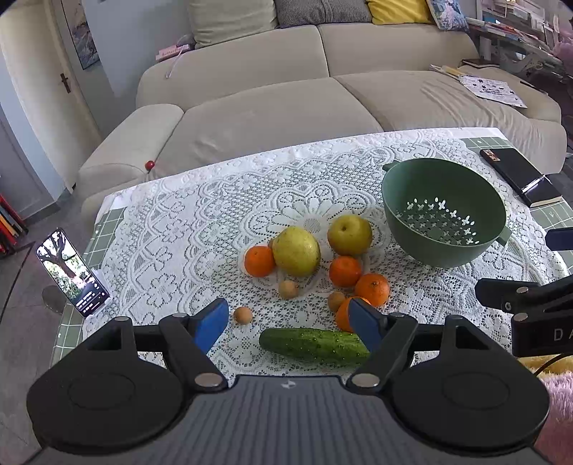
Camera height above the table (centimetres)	31.7
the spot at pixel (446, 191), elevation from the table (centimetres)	3.2
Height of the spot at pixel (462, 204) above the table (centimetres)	2.2
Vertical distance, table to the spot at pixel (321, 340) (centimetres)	3.7
